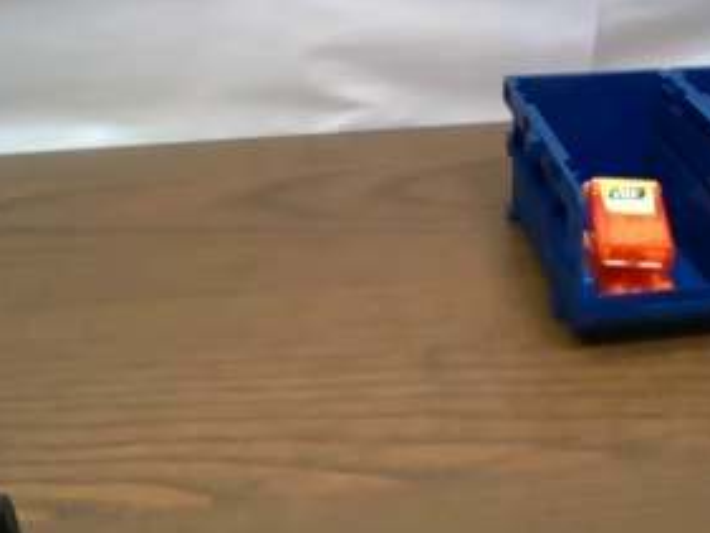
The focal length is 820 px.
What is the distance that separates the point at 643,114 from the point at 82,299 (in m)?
0.34

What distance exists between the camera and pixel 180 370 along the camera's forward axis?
1.311ft

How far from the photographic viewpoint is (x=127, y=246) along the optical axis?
50.3 centimetres

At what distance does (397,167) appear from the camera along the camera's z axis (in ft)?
1.88

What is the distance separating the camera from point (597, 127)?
0.49m

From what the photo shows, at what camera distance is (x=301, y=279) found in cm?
46.2

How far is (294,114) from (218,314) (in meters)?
0.23

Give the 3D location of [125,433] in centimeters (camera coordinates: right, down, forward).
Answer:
(-10.0, 7.3, 36.6)

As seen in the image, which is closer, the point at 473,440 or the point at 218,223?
the point at 473,440

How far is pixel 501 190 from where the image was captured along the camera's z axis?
0.54 metres

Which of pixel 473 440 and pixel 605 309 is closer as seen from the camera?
pixel 473 440

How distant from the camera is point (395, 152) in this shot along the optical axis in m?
0.59

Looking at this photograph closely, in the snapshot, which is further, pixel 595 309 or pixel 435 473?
pixel 595 309

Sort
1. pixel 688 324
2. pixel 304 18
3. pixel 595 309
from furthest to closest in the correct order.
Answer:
pixel 304 18
pixel 688 324
pixel 595 309

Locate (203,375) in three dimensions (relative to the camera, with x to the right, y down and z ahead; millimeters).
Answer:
(-71, 51, 395)

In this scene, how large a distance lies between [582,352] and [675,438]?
66 mm

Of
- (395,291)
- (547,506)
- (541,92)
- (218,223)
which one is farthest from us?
(218,223)

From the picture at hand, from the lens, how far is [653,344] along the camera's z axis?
39.3 centimetres

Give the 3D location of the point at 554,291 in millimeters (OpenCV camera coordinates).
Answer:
(102, 13, 411)

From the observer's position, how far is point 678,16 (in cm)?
58.3

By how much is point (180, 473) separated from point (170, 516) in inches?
0.86

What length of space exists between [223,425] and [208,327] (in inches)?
3.03

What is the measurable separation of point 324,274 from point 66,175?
23.9 cm
